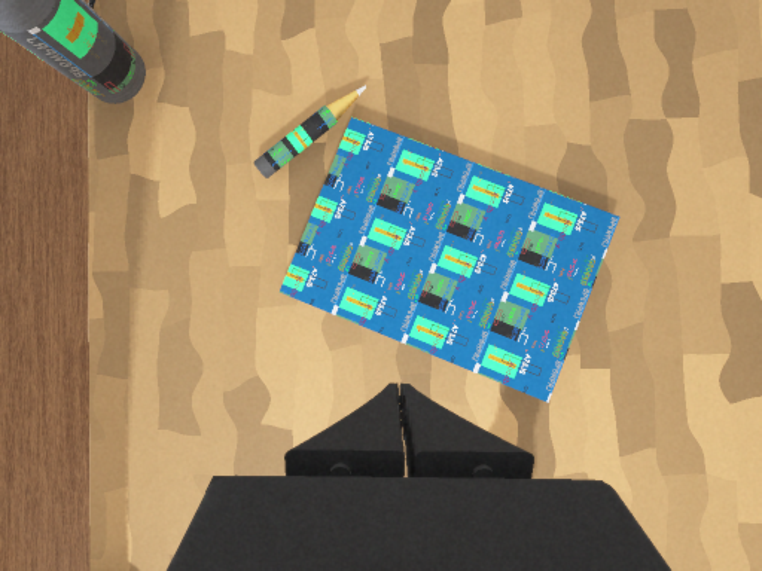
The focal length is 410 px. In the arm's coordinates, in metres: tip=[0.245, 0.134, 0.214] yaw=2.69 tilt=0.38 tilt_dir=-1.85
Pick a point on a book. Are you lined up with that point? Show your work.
Book: pixel (450, 257)
Where the gripper would land: (400, 342)
Error right in the picture ≈ 0.042 m
Error up in the picture ≈ 0.075 m
Picture right, in the arm's axes = (cos(yaw), sin(yaw)) = (cos(2.69), sin(2.69)) = (-0.900, 0.436)
Picture up, in the arm's axes = (-sin(yaw), cos(yaw)) = (-0.436, -0.900)
Move = error right × picture right + error up × picture up = 0.042 × (-0.900, 0.436) + 0.075 × (-0.436, -0.900) = (-0.071, -0.049) m
Goal = tip + move = (0.245, 0.134) + (-0.071, -0.049) = (0.174, 0.085) m
Distance to move = √((-0.071)² + (-0.049)²) = 0.086 m
Lined up (within 0.02 m)? 0.086 ≥ 0.02, so no
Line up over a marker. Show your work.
Marker: pixel (304, 134)
Where the gripper would land: (400, 342)
Error right in the picture ≈ -0.088 m
Error up in the picture ≈ 0.184 m
Picture right, in the arm's axes = (cos(yaw), sin(yaw)) = (cos(2.69), sin(2.69)) = (-0.900, 0.436)
Picture up, in the arm's axes = (-sin(yaw), cos(yaw)) = (-0.436, -0.900)
Move = error right × picture right + error up × picture up = -0.088 × (-0.900, 0.436) + 0.184 × (-0.436, -0.900) = (-0.001, -0.204) m
Goal = tip + move = (0.245, 0.134) + (-0.001, -0.204) = (0.244, -0.070) m
Distance to move = √((-0.001)² + (-0.204)²) = 0.204 m
Lined up already (within 0.02 m)? 0.204 ≥ 0.02, so no
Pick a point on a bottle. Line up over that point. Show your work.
Bottle: pixel (76, 45)
Where the gripper would land: (400, 342)
Error right in the picture ≈ -0.257 m
Error up in the picture ≈ 0.234 m
Picture right, in the arm's axes = (cos(yaw), sin(yaw)) = (cos(2.69), sin(2.69)) = (-0.900, 0.436)
Picture up, in the arm's axes = (-sin(yaw), cos(yaw)) = (-0.436, -0.900)
Move = error right × picture right + error up × picture up = -0.257 × (-0.900, 0.436) + 0.234 × (-0.436, -0.900) = (0.129, -0.323) m
Goal = tip + move = (0.245, 0.134) + (0.129, -0.323) = (0.374, -0.189) m
Distance to move = √(0.129² + (-0.323)²) = 0.348 m
Lined up already (within 0.02 m)? 0.348 ≥ 0.02, so no
